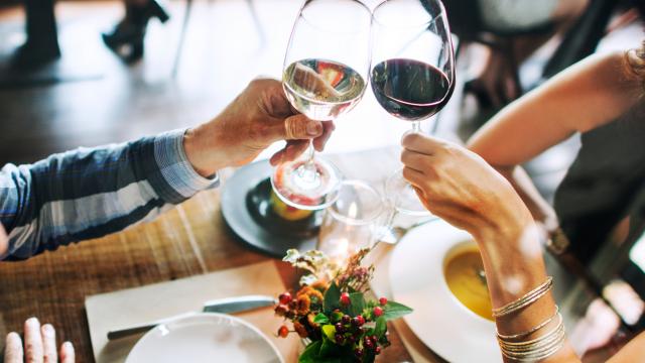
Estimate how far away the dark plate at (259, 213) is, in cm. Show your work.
Edge pixels: (234, 172), (314, 247)
True span ≈ 19.9 cm
Apparent span = sqrt((314 - 234)^2 + (247 - 172)^2) = 110 px
Focal length ≈ 600 px
Distance from the camera = focal length * true span / apparent span = 600 * 19.9 / 110 = 108.5 cm
